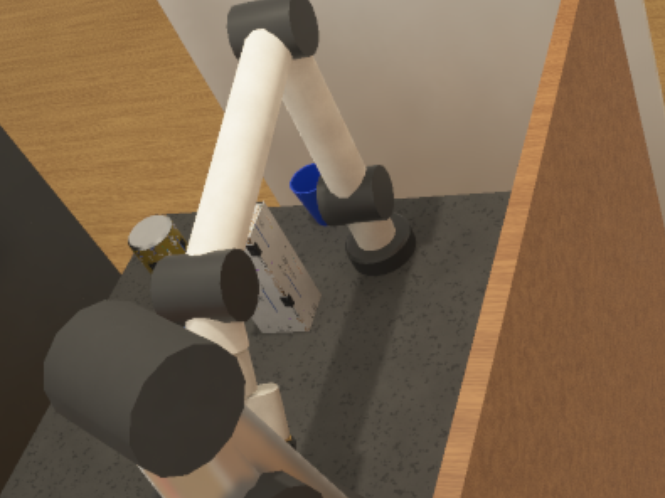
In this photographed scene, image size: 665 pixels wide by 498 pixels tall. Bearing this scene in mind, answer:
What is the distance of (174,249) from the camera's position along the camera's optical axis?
5.002 ft

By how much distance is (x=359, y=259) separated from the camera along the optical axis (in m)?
1.42

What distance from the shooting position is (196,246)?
41.13 inches

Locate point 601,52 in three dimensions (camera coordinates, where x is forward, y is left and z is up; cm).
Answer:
(109.5, -30.1, 22.0)

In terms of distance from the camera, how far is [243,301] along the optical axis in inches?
40.69

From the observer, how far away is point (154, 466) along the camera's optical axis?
2.390ft

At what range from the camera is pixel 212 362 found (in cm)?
74.4

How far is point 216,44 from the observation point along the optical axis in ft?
6.04

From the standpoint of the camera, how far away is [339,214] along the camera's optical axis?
1362 millimetres

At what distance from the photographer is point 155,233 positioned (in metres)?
1.52
